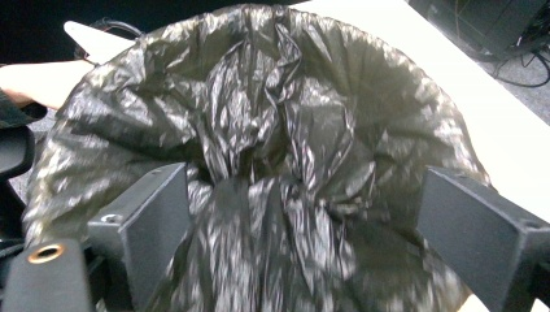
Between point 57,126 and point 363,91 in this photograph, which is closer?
point 57,126

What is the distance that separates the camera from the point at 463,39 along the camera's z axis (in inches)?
56.05

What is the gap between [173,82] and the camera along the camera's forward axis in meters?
0.20

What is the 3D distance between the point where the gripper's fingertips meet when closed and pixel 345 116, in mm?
120

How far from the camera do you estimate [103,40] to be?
0.27 metres

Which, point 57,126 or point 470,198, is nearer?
point 470,198

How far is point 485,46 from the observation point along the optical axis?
138.3cm

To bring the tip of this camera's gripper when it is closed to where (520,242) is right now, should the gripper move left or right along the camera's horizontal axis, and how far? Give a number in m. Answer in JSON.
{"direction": "right", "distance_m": 0.043}

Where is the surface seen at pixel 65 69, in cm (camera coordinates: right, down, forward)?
(-23.9, -9.9, 32.0)

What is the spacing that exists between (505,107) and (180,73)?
464 mm

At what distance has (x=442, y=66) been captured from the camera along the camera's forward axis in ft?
1.50

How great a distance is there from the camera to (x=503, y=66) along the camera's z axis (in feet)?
4.82

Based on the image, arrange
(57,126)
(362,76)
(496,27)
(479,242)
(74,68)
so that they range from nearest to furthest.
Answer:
(479,242) → (57,126) → (362,76) → (74,68) → (496,27)

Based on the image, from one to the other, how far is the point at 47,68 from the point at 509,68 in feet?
6.28

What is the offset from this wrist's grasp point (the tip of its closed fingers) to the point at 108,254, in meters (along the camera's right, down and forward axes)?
(-0.045, 0.015, -0.051)

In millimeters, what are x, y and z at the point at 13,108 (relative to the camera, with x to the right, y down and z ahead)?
(-307, -56, 330)

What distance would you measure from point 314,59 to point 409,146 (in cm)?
9.5

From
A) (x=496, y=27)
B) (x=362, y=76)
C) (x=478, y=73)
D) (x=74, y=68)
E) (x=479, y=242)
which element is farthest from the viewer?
(x=496, y=27)

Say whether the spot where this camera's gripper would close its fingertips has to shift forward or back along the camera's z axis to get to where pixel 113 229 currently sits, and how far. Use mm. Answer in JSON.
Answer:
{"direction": "back", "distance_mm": 53}

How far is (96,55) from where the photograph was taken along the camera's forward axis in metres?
0.27

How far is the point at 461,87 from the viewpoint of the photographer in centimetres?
43.5

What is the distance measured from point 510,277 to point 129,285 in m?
0.09

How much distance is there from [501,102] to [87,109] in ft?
1.71

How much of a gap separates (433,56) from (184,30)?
0.44 meters

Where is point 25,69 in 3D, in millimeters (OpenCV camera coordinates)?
(-294, -101, 330)

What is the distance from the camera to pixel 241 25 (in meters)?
0.20

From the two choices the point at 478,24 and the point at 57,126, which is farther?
the point at 478,24
